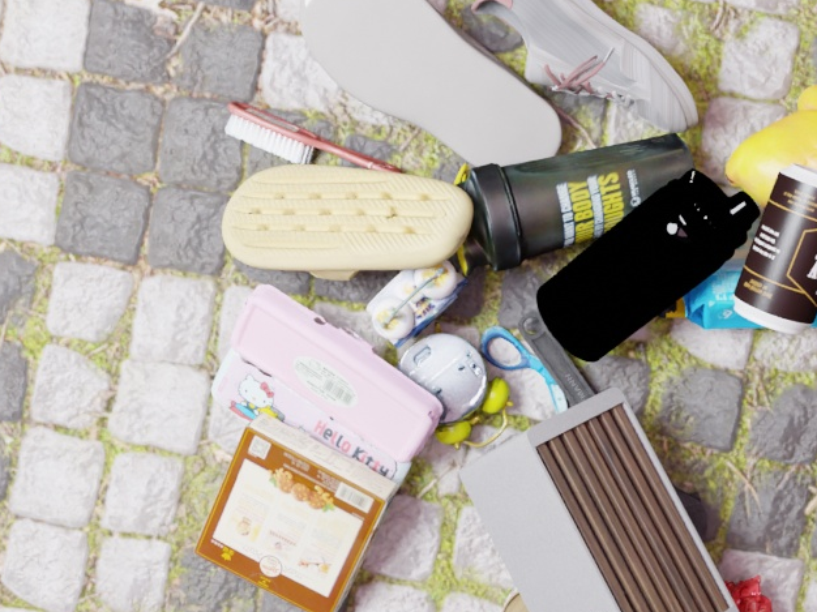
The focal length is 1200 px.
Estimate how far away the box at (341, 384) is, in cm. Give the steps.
Edges: (231, 338), (421, 449)
True size across the view ≈ 19.9 cm
Size in the image = sqrt((421 - 231)^2 + (449 - 338)^2) = 220 px
Depth = focal length * true size / size in the image = 1200 * 19.9 / 220 = 108.5 cm
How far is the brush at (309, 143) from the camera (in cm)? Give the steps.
Edges: (234, 102), (400, 173)
True size across the view ≈ 16.8 cm
Size in the image = sqrt((400 - 234)^2 + (173 - 102)^2) = 181 px
Depth = focal length * true size / size in the image = 1200 * 16.8 / 181 = 111.4 cm
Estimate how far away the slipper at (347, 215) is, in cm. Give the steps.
Edges: (225, 207), (467, 236)
True size across the view ≈ 21.8 cm
Size in the image = sqrt((467 - 225)^2 + (236 - 207)^2) = 244 px
Depth = focal length * true size / size in the image = 1200 * 21.8 / 244 = 107.2 cm
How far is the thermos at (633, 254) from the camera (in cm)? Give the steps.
Edges: (561, 346), (746, 193)
True size across the view ≈ 20.8 cm
Size in the image = sqrt((746 - 561)^2 + (346 - 193)^2) = 240 px
Depth = focal length * true size / size in the image = 1200 * 20.8 / 240 = 104.0 cm
